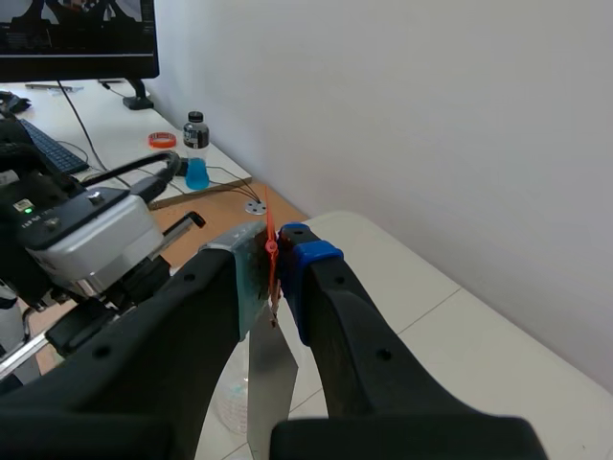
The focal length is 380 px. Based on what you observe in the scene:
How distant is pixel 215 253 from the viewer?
102mm

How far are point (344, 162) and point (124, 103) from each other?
112.1cm

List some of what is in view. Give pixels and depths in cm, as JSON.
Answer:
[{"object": "orange handle", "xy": [269, 236], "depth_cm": 12.7}]

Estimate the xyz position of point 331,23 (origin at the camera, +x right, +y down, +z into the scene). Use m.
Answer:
(0.044, -0.451, 0.819)

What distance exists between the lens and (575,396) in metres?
0.478

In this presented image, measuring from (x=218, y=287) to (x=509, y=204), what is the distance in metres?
0.664

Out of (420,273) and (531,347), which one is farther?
(420,273)

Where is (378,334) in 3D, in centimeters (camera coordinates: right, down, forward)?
(1.3, 2.0, 7.1)

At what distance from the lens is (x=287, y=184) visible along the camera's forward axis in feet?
3.728

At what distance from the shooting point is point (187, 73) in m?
1.398

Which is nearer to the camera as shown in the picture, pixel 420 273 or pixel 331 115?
pixel 420 273

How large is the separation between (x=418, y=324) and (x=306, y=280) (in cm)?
47.8

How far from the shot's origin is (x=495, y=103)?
612 millimetres

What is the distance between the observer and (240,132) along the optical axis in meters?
1.241

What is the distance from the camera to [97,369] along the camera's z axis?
60 mm

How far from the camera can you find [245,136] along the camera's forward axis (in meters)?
1.229

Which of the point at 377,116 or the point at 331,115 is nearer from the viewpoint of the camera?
the point at 377,116

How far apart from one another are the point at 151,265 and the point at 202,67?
1.265 m
